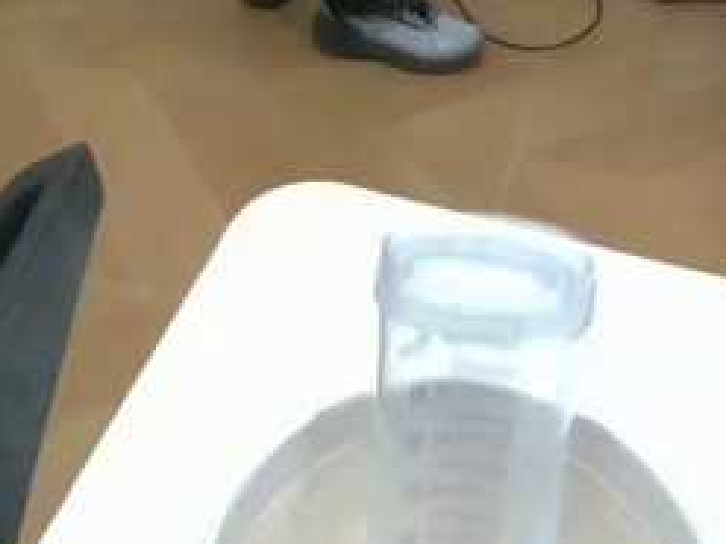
Operator: If you measured from the camera, would pixel 401,19 or pixel 606,519 be closer?
Robot: pixel 606,519
Operator: I'm trying to tell which is farther from the camera, pixel 277,474 or pixel 277,101.
Robot: pixel 277,101
Operator: Which lies at a shorter distance from the camera: pixel 501,42 or pixel 301,207?
Robot: pixel 301,207
Operator: is the camera less than 28 centimetres away from pixel 442,407
Write 1 for yes and 0 for no.
Robot: 1
Operator: How far from pixel 501,42 is pixel 277,474? [centimeters]
Robot: 149.5 centimetres
Operator: Kindly provide the distance between pixel 606,519 and pixel 277,101. [centimeters]
Robot: 134.3 centimetres
Operator: In three-dimensional space, how far apart are pixel 401,19 and pixel 442,407? [centimeters]
Robot: 139.2 centimetres
